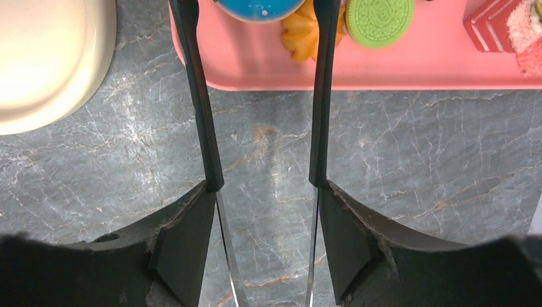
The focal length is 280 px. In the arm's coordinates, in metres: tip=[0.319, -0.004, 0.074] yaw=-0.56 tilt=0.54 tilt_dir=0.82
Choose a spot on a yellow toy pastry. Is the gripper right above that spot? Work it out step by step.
Yellow toy pastry: at (300, 23)
Spot straight below the gripper: (257, 146)
Offset right in the image ≈ 0.026 m
Offset up in the image ≈ 0.084 m
Image right, in the arm's axes = (cos(yaw), sin(yaw)) = (cos(-0.56), sin(-0.56)) = (0.847, -0.531)
Image up, in the arm's axes = (-sin(yaw), cos(yaw)) = (0.531, 0.847)
Move = offset right · image right + offset up · image up = 0.026 · (0.847, -0.531) + 0.084 · (0.531, 0.847) = (0.067, 0.057) m
New position = tip + move = (0.319, -0.004) + (0.067, 0.057) = (0.386, 0.053) m
Length of the move = √(0.067² + 0.057²) = 0.088 m
Lined up (within 0.02 m)? 0.088 ≥ 0.02, so no
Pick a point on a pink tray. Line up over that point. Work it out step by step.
Pink tray: at (433, 61)
Spot straight below the gripper: (257, 146)
Offset right in the image ≈ 0.127 m
Offset up in the image ≈ 0.062 m
Image right, in the arm's axes = (cos(yaw), sin(yaw)) = (cos(-0.56), sin(-0.56)) = (0.847, -0.531)
Image up, in the arm's axes = (-sin(yaw), cos(yaw)) = (0.531, 0.847)
Move = offset right · image right + offset up · image up = 0.127 · (0.847, -0.531) + 0.062 · (0.531, 0.847) = (0.140, -0.015) m
New position = tip + move = (0.319, -0.004) + (0.140, -0.015) = (0.459, -0.019) m
Length of the move = √(0.140² + (-0.015)²) = 0.141 m
Already lined up (within 0.02 m)? 0.141 ≥ 0.02, so no
